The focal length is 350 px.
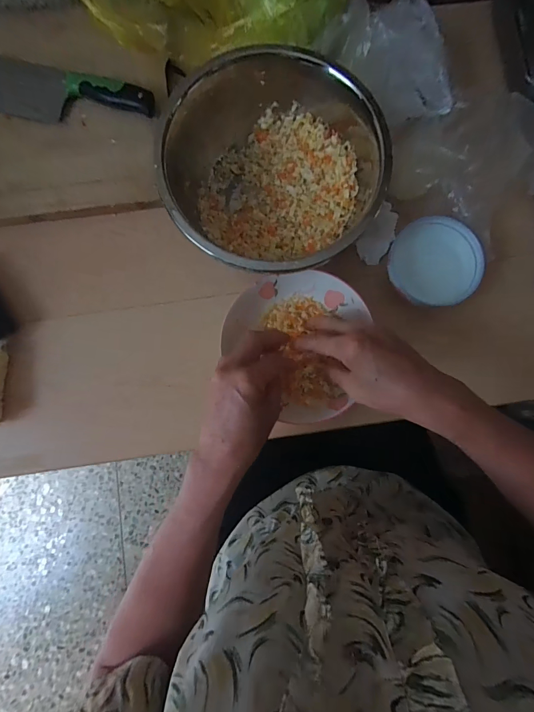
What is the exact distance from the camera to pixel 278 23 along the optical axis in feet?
1.382

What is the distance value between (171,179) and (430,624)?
1.500 ft

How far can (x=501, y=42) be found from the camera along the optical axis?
0.478 meters

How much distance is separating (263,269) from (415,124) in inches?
11.71

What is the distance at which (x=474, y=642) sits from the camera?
20.8cm

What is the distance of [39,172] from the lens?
1.484ft

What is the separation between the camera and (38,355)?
448 mm

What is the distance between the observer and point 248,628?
23.2 centimetres

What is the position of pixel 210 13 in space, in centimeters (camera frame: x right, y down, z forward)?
(-7.2, -43.3, 43.8)

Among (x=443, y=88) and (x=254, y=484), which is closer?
(x=443, y=88)

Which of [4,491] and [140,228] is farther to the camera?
[4,491]

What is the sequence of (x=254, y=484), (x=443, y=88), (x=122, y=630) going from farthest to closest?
(x=254, y=484) → (x=443, y=88) → (x=122, y=630)

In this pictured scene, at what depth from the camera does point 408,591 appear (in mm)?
240

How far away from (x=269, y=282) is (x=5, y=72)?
0.434 m

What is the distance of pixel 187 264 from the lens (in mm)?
558

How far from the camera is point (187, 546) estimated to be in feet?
1.015

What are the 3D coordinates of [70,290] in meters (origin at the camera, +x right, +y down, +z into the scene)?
(-0.261, -0.087, 0.459)

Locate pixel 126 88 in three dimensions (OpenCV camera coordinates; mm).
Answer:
(-179, -342, 442)

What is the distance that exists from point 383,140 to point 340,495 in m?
0.397

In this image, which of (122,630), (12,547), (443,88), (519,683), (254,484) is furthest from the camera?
(12,547)

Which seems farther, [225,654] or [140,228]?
[140,228]

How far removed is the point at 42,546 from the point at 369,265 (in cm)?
116.9

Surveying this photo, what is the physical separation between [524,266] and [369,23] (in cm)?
35.2
